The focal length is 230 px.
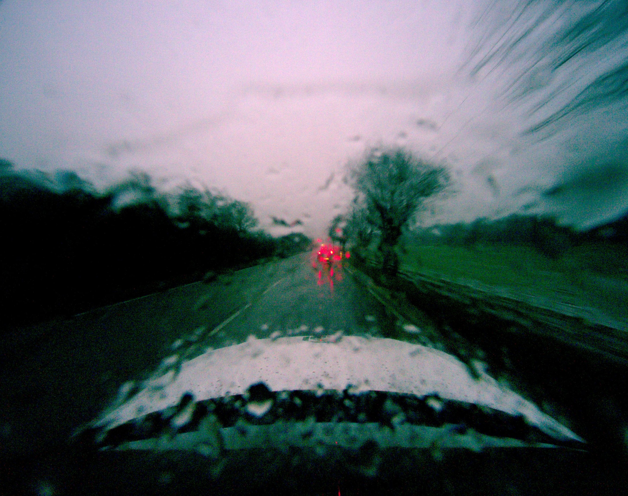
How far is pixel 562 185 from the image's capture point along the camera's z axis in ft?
17.9

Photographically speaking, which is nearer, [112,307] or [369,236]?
[112,307]

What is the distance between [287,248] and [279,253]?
25.4 metres

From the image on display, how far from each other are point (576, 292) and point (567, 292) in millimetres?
729

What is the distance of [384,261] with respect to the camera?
22.9 m

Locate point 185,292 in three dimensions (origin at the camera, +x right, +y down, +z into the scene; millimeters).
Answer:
(-4828, 1635, 8547)

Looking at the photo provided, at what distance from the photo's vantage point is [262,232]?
72.3 m

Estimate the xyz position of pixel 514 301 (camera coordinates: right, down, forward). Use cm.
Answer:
(1172, 325, 1408)

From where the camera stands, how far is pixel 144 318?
5277 mm

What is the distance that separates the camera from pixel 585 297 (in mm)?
15437

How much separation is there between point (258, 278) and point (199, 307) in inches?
223

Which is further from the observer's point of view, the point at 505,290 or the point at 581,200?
the point at 505,290

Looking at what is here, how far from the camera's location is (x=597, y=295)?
625 inches

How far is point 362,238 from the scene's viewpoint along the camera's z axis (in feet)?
114

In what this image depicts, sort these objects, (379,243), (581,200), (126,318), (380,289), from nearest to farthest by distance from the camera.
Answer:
(581,200), (126,318), (380,289), (379,243)

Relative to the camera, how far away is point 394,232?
20.2m

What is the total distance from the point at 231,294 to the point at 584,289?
82.3ft

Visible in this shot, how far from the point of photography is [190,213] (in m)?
20.8

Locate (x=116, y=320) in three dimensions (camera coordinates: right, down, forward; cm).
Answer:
(-445, 161, 517)

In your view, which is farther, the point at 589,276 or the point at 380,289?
the point at 589,276

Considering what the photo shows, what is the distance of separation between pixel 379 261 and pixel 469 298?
9.07 metres

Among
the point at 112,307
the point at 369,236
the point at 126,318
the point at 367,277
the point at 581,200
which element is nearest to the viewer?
the point at 581,200

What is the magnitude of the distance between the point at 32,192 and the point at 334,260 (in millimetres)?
18066
